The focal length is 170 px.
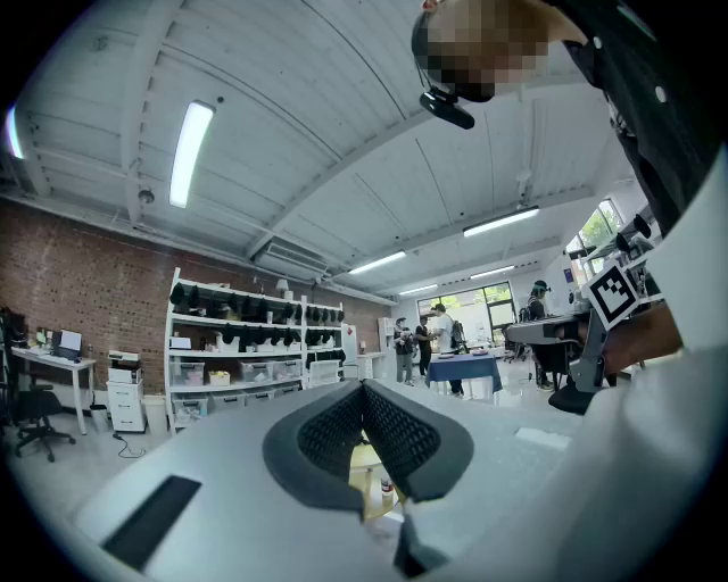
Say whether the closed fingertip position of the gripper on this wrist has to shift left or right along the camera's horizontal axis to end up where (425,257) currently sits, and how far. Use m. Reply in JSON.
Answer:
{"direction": "right", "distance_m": 1.506}

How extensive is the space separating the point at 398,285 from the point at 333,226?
121.97 inches

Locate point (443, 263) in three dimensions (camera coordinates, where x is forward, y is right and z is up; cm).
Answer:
(421.1, 211.3, 80.8)

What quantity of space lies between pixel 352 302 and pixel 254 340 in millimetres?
3359

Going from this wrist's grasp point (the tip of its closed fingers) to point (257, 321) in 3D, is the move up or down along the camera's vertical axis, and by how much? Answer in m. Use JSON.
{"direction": "down", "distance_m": 0.359}

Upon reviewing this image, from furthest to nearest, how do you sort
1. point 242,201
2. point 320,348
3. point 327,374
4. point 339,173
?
point 320,348, point 327,374, point 242,201, point 339,173

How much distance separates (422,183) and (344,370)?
11.934 feet

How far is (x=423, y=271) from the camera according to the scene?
4707 millimetres

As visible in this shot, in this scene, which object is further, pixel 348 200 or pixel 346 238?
pixel 346 238

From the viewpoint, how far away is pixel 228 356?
185.9 centimetres

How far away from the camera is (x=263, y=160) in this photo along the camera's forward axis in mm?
1397

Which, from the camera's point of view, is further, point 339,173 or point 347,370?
point 347,370

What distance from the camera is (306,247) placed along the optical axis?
9.765 feet

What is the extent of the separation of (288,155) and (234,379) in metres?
2.930

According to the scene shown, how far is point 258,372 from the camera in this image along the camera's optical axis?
80.73 inches

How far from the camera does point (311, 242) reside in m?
3.058

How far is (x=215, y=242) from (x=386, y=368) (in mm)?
5509

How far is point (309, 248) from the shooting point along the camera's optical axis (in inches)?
119.23

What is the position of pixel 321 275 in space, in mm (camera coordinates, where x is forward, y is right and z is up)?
(3688, -899, 401)

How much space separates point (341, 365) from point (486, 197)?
13.229 feet

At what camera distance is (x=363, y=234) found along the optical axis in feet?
9.697

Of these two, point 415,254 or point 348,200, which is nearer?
point 348,200

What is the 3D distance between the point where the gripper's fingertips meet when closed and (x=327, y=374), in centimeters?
277.0

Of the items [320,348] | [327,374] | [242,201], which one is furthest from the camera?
[320,348]

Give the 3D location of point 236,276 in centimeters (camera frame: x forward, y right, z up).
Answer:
(271.5, -230.2, 31.4)

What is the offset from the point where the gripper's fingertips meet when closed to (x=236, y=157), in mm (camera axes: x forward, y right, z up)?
(1151, -1324, 1481)

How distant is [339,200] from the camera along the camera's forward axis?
213.7 cm
